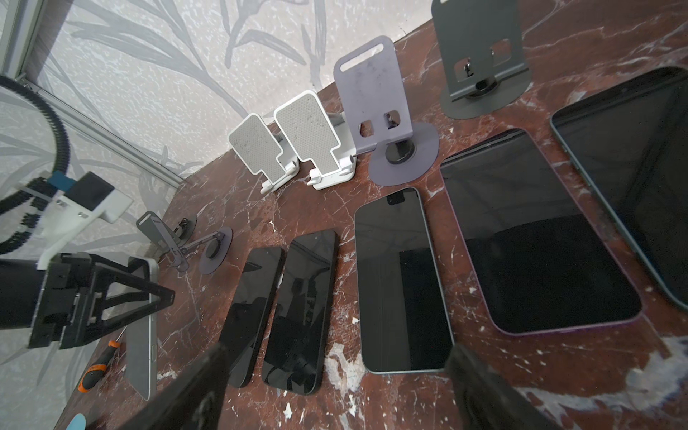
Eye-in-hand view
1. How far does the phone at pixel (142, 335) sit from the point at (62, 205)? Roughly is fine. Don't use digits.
Fifteen centimetres.
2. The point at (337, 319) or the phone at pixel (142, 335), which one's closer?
The point at (337, 319).
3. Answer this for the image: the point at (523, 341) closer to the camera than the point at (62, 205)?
Yep.
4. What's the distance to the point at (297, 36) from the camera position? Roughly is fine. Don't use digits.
Forty-six centimetres.
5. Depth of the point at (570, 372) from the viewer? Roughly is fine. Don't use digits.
Thirteen centimetres.
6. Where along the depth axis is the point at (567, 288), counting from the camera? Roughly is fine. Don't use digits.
Fourteen centimetres.
